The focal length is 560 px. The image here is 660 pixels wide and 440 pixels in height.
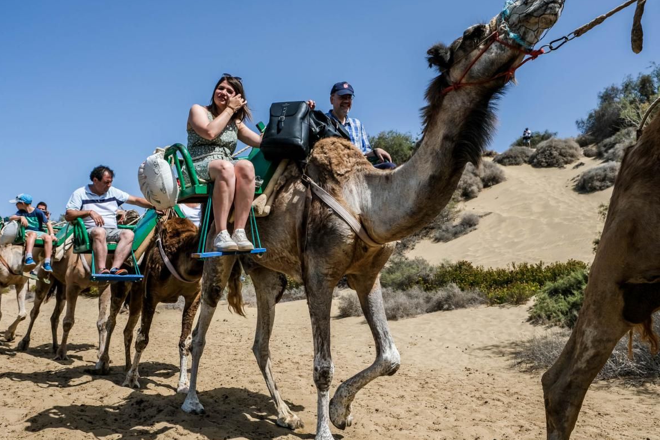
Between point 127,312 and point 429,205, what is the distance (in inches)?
577

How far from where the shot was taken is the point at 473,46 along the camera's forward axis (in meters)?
4.24

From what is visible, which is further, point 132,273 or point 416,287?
point 416,287

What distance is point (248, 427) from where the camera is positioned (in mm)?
5642

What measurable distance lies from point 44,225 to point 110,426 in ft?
27.0

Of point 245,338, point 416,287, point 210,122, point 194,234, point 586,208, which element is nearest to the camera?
point 210,122

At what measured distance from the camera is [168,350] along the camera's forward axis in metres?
11.0

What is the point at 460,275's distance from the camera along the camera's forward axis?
16.0 metres

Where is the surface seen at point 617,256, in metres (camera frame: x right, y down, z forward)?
(1.32, 0.17, 2.58)

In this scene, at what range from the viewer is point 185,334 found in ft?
25.5

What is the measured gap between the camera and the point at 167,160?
5651 mm

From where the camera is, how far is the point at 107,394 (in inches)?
266

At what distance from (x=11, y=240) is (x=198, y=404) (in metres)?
8.15

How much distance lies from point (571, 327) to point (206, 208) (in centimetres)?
708

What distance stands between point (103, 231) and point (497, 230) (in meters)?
22.9

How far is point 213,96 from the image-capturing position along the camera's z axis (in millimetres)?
5843

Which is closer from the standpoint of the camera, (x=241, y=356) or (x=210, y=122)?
(x=210, y=122)

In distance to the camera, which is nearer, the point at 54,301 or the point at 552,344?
the point at 552,344

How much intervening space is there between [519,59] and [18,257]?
12057 millimetres

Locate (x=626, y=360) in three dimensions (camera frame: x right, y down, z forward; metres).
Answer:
(3.97, 1.87, 7.49)

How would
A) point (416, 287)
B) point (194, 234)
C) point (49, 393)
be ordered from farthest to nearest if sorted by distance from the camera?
1. point (416, 287)
2. point (194, 234)
3. point (49, 393)

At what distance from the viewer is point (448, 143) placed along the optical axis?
4.30m

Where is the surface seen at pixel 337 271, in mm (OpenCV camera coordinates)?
(63, 443, 4852)
